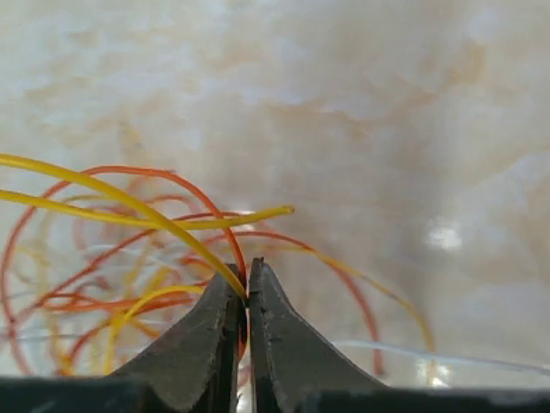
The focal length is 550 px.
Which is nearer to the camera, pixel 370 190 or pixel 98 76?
pixel 370 190

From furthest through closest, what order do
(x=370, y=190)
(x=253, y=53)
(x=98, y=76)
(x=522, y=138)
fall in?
(x=98, y=76), (x=253, y=53), (x=370, y=190), (x=522, y=138)

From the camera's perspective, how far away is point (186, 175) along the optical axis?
28.1 centimetres

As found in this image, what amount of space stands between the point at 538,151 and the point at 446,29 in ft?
0.20

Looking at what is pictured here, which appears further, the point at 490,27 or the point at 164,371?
the point at 490,27

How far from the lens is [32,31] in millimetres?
334

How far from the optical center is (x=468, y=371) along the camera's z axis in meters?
0.22

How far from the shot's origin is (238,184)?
0.877ft

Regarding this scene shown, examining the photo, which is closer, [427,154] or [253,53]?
[427,154]

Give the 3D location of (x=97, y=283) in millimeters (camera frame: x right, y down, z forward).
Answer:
(-99, 43, 303)

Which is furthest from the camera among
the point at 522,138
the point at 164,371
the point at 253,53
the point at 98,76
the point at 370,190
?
the point at 98,76

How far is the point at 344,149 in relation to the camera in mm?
245

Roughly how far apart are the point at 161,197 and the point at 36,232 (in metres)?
0.09

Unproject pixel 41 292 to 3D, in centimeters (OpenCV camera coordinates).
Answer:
(-13.9, 5.1, 32.1)

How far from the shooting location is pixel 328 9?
0.821 feet

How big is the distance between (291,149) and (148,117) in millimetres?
86

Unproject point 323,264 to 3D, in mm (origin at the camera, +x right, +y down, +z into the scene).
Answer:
(22, 26, 247)

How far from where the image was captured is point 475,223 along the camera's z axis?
0.22 m

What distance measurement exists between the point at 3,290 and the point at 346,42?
0.25 meters

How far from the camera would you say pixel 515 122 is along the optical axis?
0.21 metres

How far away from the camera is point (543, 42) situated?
21.2 centimetres

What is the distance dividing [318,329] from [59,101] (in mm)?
204

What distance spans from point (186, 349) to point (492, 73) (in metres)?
0.18
